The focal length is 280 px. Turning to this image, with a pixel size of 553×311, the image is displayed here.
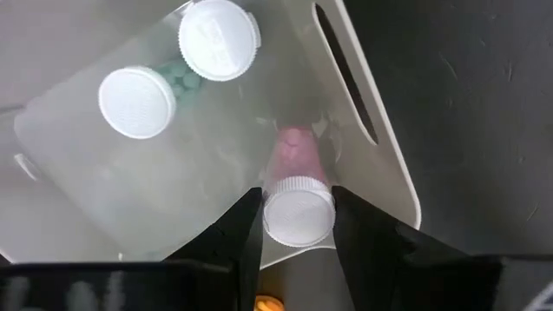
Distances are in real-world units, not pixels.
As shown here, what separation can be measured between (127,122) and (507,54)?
202mm

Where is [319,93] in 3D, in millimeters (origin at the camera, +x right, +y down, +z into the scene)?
(25, -36, 163)

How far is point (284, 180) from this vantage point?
95mm

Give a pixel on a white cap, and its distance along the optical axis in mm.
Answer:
(299, 210), 91 mm

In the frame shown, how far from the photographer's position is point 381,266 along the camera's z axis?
66 millimetres

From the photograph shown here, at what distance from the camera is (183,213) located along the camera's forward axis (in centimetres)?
19.4

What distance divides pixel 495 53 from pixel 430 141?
0.06 metres

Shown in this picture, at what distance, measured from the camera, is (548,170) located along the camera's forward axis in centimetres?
18.5

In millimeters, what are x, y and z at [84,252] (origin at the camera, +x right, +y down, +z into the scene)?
(-126, 63, 183)

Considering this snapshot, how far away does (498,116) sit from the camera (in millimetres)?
172

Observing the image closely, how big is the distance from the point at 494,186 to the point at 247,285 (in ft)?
0.64

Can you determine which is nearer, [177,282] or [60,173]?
[177,282]

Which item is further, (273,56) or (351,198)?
(273,56)

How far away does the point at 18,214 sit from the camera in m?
0.16

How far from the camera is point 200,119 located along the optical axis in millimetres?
170

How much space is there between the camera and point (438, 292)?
47mm

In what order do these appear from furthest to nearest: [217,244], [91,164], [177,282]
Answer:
[91,164] > [217,244] > [177,282]

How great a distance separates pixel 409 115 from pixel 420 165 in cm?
3.6
